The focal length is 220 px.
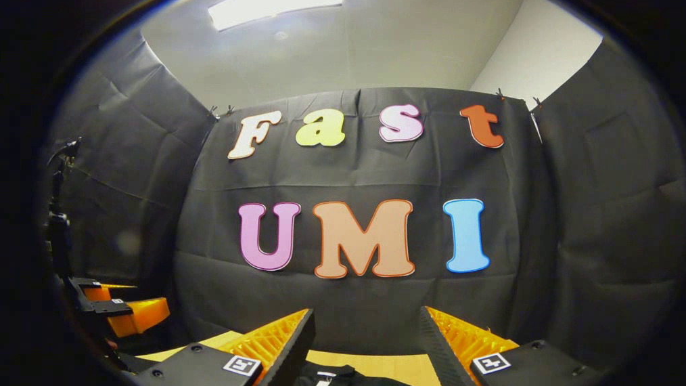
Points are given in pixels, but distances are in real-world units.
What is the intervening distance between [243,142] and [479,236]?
1205 millimetres

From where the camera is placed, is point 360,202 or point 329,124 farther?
point 329,124

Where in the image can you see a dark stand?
(59, 235)

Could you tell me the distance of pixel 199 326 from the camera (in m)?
0.738

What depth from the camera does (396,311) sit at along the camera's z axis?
2.089 feet

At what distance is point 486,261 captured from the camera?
0.633 meters

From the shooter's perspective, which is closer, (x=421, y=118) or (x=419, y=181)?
(x=419, y=181)

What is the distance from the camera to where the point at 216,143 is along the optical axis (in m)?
1.158

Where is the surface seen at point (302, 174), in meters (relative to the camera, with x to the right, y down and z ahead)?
(-0.171, -0.093, 0.929)

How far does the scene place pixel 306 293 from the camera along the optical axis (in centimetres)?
72.6

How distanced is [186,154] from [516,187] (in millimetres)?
1602

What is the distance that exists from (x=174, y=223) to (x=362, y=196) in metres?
1.004

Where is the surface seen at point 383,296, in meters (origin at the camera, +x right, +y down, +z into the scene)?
(0.134, 0.392, 0.670)

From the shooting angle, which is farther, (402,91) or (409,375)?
(402,91)

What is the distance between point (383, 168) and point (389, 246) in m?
0.342

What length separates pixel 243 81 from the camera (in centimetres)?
201.2

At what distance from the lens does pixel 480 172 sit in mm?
780

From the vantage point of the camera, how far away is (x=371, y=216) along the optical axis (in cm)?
78.9
